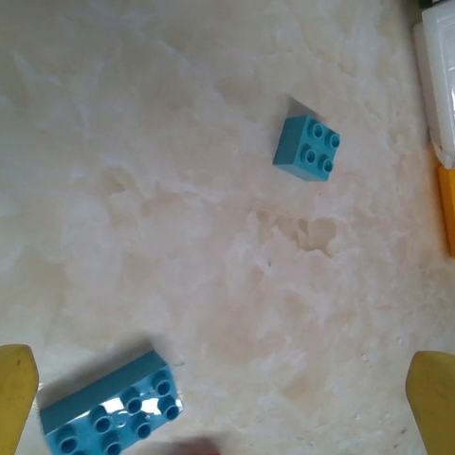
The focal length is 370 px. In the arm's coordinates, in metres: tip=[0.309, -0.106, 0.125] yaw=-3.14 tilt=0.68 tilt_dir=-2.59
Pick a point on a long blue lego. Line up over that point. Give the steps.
Long blue lego: at (112, 412)
Going straight down, the gripper lands at: (95, 276)
Gap right in the picture ≈ 0.000 m
Gap up in the picture ≈ -0.064 m
Picture right, in the arm's axes = (cos(yaw), sin(yaw)) = (cos(-3.14), sin(-3.14)) = (-1.000, -0.002)
Picture up, in the arm's axes = (-sin(yaw), cos(yaw)) = (0.002, -1.000)
Move = gap right × picture right + gap up × picture up = 0.000 × (-1.000, -0.002) + (-0.064) × (0.002, -1.000) = (0.000, 0.064) m
Target = tip + move = (0.309, -0.106) + (0.000, 0.064) = (0.309, -0.042) m
Length of the move = √(0.000² + 0.064²) = 0.064 m
Lined up already (within 0.02 m)? 0.064 ≥ 0.02, so no
